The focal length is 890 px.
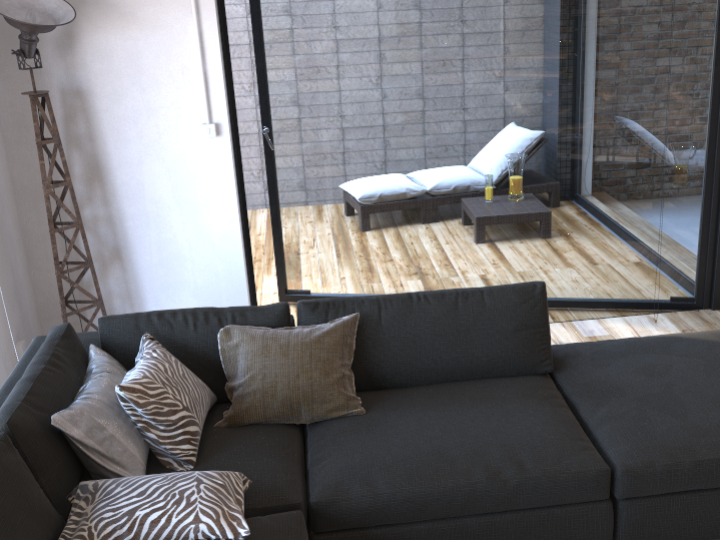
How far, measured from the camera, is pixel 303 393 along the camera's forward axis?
3.07 metres

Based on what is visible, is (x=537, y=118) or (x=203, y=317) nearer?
(x=203, y=317)

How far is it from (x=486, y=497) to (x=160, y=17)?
2.54m

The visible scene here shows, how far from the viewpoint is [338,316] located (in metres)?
3.30

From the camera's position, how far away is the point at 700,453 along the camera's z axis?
9.07 feet

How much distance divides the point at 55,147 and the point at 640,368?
2.58m

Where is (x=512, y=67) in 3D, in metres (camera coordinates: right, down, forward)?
(0.80, -1.06, 4.63)

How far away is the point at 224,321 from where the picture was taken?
3265 mm

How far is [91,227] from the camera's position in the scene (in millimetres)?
4250

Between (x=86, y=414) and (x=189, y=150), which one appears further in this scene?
(x=189, y=150)

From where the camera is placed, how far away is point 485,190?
4.88 meters

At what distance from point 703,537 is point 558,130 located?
2.47 meters

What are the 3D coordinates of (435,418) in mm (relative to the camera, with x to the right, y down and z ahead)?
(259, 511, 3034)

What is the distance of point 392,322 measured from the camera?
329 cm

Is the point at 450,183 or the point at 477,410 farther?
the point at 450,183

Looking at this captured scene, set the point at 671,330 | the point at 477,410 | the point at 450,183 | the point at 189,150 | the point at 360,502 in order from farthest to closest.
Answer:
the point at 450,183
the point at 671,330
the point at 189,150
the point at 477,410
the point at 360,502

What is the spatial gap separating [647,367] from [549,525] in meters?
0.87

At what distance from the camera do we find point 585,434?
2957 millimetres

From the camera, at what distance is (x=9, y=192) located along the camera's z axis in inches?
162

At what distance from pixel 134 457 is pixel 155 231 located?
1722 mm

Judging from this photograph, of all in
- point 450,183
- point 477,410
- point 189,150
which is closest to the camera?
point 477,410

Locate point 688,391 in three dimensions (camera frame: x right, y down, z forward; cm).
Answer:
(118, 43, 310)

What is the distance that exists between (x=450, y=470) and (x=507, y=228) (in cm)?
240
